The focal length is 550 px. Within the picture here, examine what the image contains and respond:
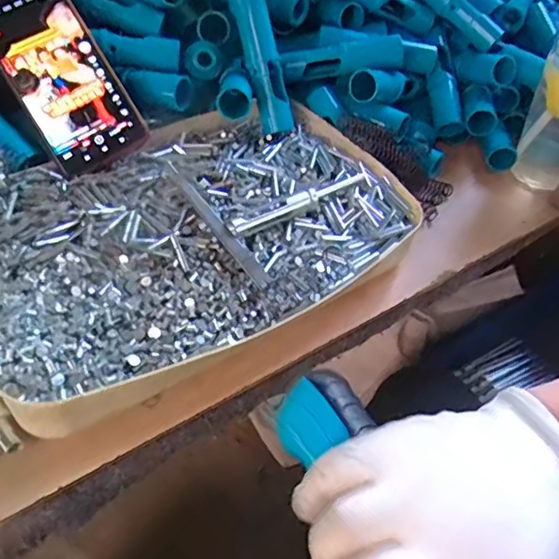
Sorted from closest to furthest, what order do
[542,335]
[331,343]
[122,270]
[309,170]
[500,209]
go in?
[122,270], [331,343], [309,170], [500,209], [542,335]

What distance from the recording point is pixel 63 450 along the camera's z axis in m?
0.33

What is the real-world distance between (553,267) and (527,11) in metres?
0.31

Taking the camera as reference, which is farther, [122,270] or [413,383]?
[413,383]

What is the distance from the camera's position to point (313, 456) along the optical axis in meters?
0.26

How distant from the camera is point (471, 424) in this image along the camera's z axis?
258 mm

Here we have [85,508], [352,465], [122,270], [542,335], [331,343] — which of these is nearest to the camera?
[352,465]

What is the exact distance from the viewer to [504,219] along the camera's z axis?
0.54 meters

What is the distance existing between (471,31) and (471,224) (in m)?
0.20

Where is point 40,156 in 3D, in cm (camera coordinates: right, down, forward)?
(-19.0, -9.7, 43.3)

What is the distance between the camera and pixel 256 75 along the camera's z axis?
48.7 cm

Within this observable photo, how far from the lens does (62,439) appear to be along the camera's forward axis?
1.082 ft

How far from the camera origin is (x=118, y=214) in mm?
395

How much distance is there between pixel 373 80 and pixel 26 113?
29.6 centimetres

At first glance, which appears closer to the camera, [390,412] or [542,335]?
[390,412]

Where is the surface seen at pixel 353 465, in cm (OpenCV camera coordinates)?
(2.9, 7.4, 22.4)

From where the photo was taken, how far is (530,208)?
0.54 metres

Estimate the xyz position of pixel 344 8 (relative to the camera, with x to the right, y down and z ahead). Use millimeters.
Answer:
(65, -269, 532)

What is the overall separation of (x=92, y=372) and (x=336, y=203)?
23.0cm

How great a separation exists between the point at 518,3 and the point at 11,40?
20.90 inches

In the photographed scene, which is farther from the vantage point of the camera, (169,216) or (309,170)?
(309,170)

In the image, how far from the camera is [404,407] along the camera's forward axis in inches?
22.97

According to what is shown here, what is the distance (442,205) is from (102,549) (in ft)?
2.31
